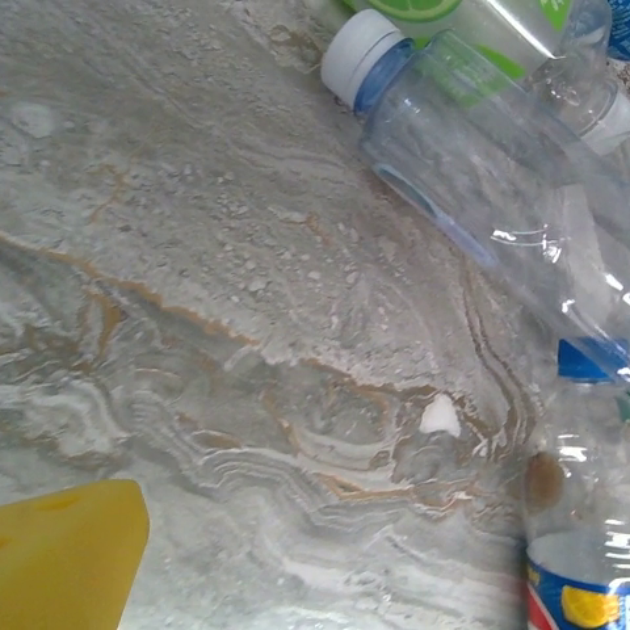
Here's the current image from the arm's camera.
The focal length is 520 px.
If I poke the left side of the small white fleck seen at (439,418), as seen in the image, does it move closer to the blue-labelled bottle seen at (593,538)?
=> yes
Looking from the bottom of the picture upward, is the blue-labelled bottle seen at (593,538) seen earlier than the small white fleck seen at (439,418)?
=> yes
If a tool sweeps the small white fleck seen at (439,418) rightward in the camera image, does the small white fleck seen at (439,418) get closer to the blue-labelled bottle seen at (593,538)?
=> yes
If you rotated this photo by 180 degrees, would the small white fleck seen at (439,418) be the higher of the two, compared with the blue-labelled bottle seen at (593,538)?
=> no
